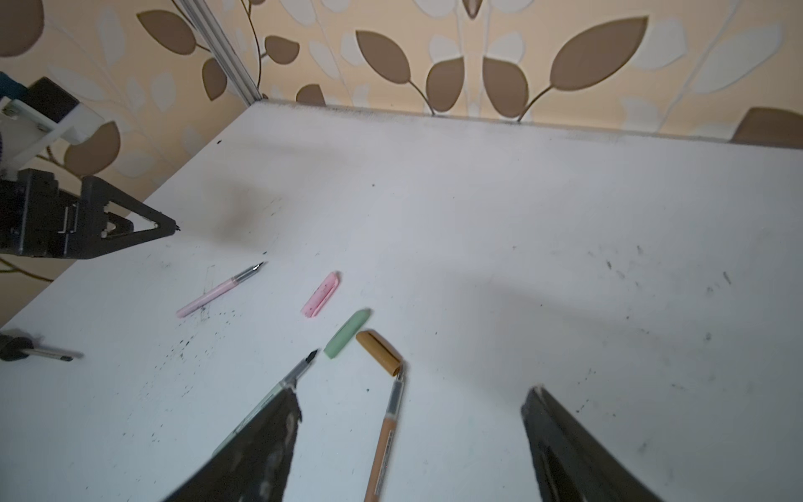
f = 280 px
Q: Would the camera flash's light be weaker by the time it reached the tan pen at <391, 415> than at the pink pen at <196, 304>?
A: no
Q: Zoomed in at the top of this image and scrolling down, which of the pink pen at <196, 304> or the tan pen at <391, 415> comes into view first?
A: the pink pen
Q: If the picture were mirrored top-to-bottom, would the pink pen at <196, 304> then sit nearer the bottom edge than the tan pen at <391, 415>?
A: yes
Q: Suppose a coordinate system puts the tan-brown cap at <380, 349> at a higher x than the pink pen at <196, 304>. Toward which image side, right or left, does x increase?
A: right
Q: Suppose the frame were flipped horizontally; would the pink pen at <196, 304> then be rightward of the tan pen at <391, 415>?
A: yes
